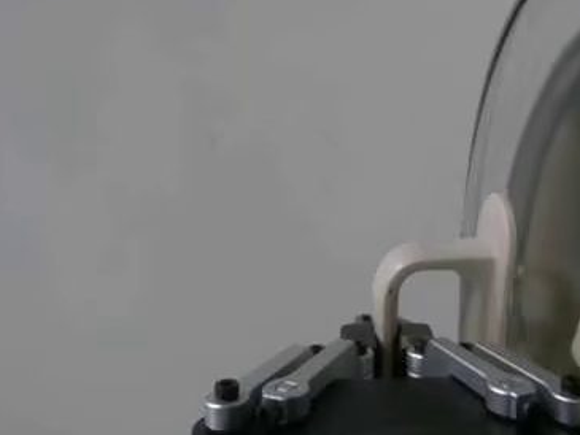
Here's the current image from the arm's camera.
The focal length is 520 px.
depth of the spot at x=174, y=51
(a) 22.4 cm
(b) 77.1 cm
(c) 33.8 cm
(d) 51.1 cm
(d)
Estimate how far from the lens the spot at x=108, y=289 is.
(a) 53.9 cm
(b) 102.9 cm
(a)
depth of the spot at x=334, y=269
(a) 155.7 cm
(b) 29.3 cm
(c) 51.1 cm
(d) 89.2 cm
(c)
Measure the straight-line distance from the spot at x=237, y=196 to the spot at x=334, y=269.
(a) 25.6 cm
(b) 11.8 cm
(b)
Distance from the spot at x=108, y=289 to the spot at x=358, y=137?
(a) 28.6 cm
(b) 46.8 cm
(a)
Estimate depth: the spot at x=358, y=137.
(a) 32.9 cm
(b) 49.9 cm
(b)
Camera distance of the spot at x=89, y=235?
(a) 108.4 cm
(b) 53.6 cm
(b)
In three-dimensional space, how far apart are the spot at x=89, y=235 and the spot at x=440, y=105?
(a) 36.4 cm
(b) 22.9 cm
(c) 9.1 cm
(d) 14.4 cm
(a)
